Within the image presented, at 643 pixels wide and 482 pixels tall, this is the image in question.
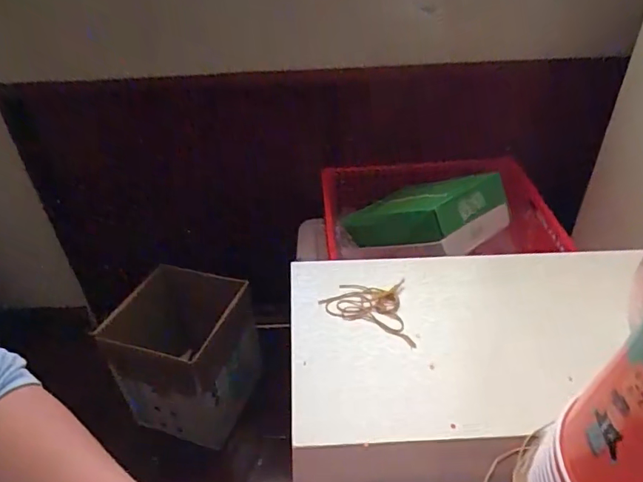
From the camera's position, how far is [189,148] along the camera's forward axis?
1035mm

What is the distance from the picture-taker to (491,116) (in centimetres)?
113.4

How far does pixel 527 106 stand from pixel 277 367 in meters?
0.839

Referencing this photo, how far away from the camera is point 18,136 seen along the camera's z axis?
1.058 m

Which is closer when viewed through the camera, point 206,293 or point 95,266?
point 206,293

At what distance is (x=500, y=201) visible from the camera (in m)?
0.933

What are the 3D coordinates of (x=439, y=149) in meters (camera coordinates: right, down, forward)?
(0.307, -0.237, 1.256)

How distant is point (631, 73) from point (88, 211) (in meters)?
1.250

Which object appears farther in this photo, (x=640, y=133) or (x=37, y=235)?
(x=37, y=235)

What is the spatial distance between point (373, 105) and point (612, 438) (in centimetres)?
93.2

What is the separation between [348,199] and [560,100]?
1.731 feet

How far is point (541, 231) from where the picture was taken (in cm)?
100.8

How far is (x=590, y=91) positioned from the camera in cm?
107.5

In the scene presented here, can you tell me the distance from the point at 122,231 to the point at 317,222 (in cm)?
48.6

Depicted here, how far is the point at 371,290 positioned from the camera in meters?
0.645

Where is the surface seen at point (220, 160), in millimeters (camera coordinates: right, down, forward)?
(-227, -181, 1094)

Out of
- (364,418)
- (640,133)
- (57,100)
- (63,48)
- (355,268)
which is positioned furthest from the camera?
(640,133)

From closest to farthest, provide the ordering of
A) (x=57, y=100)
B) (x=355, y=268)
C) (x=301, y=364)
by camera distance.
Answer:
(x=301, y=364), (x=355, y=268), (x=57, y=100)

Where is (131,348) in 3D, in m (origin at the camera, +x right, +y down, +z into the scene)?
(-0.406, 0.230, 1.033)

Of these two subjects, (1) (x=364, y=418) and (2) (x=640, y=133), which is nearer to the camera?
(1) (x=364, y=418)

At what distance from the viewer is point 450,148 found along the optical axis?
1231 millimetres

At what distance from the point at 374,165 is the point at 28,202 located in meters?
0.823

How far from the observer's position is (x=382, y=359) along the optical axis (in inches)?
22.03
